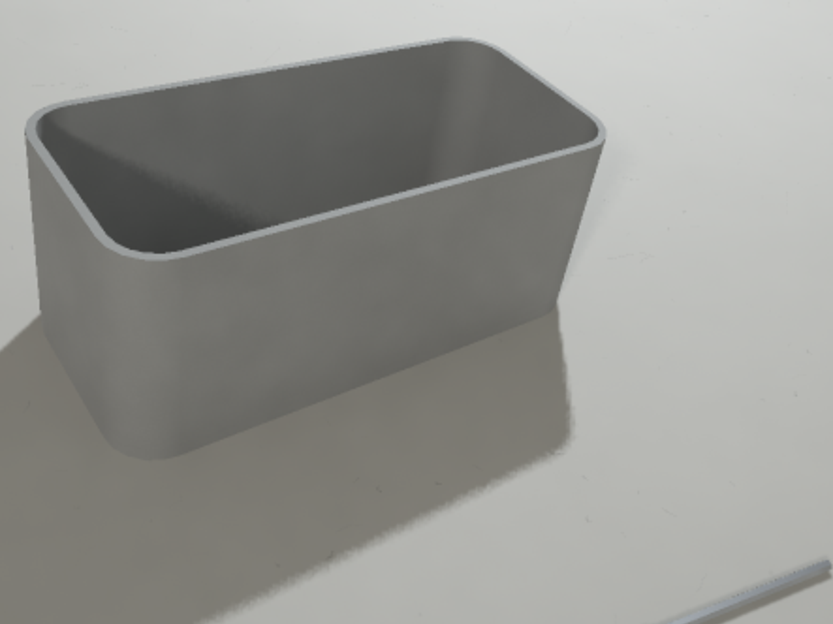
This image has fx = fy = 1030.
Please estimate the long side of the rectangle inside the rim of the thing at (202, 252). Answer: 6.6 inches.
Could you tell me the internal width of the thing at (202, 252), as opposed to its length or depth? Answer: 3.0 inches.
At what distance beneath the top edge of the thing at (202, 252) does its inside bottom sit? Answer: 2.8 inches.
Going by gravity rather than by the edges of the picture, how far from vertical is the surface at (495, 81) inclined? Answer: 0°.
